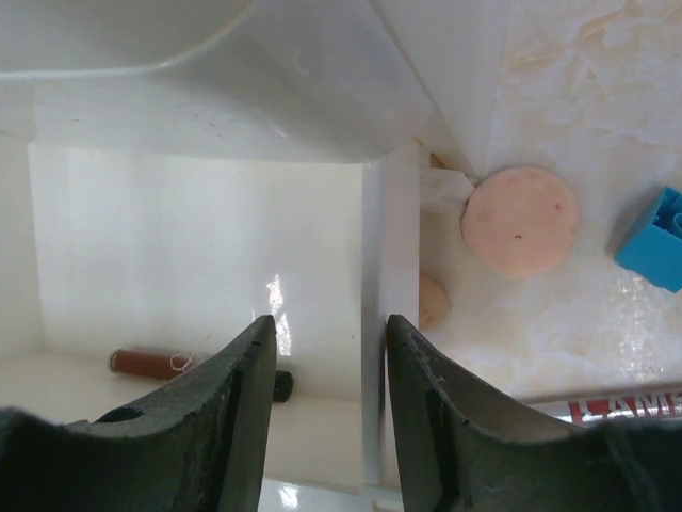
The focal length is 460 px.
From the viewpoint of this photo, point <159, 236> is 237 millimetres away.
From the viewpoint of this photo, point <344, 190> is 202 millimetres away.
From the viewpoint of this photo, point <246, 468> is 94 millimetres away.
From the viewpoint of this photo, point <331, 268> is 208 millimetres away.
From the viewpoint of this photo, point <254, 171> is 215 millimetres away.
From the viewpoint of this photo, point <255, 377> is 101 millimetres away.
